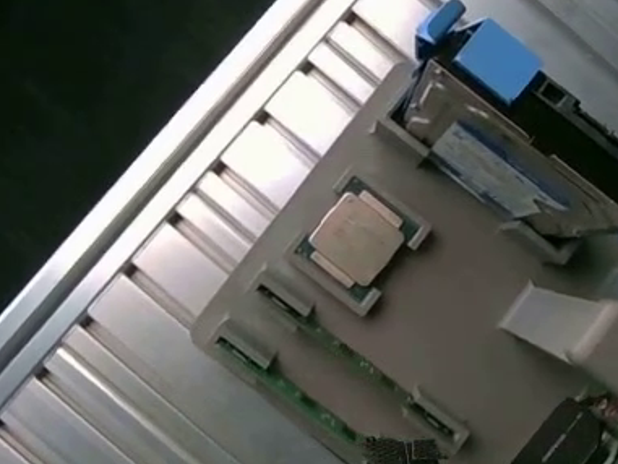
Q: I want to know how far pixel [143, 60] is from pixel [65, 393]. (Unit: inches) Roughly is fine. Answer in JSON.
A: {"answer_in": 39}
Q: Depth of pixel [143, 60] minus depth of pixel [612, 263] in inches? Roughly is fine. Answer in JSON.
A: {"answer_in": 35}
Q: Quick one: depth of pixel [515, 448] in inches? Roughly is fine. Answer in JSON.
A: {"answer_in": 14}
